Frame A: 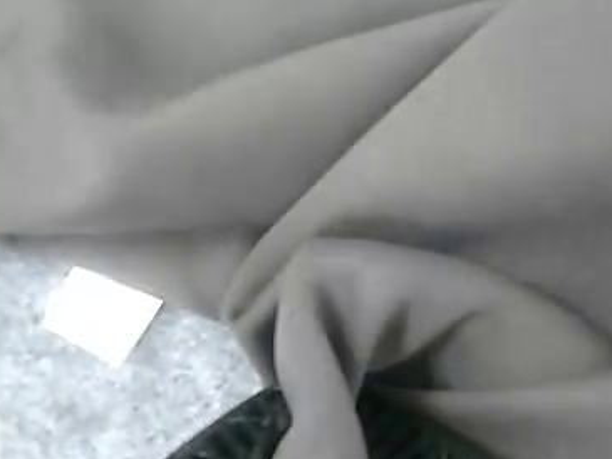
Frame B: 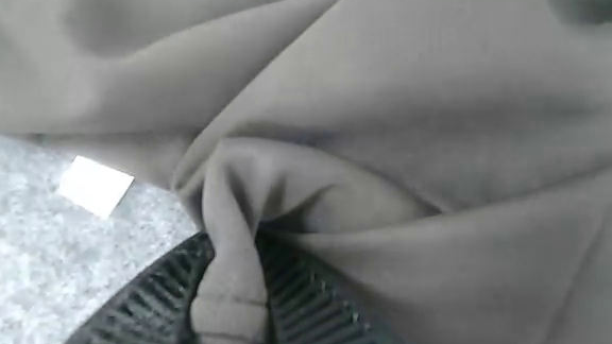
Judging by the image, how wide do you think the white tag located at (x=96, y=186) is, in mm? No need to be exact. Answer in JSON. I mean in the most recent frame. {"value_mm": 15}
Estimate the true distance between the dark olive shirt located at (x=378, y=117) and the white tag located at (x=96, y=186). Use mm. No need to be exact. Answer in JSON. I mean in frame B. {"value_mm": 73}
